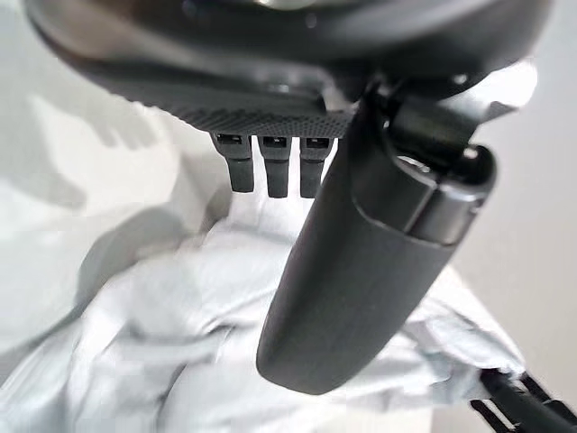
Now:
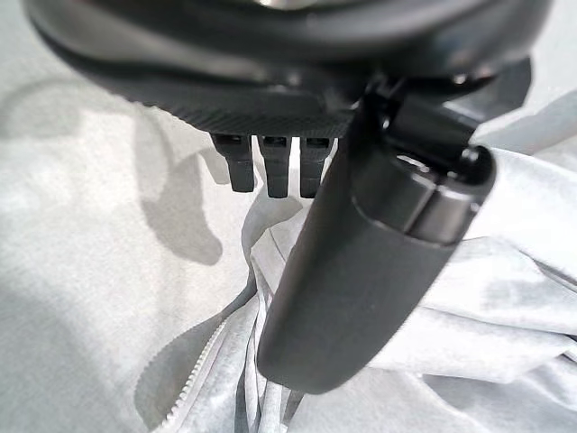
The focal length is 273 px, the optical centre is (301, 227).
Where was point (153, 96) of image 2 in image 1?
on the gripper
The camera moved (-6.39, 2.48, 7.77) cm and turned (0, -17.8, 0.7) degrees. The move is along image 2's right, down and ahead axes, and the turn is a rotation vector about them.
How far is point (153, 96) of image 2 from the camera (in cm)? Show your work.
Same point in image 1: it moves with the camera, so can't triangulate
Depth by eye ~ 5.6 cm
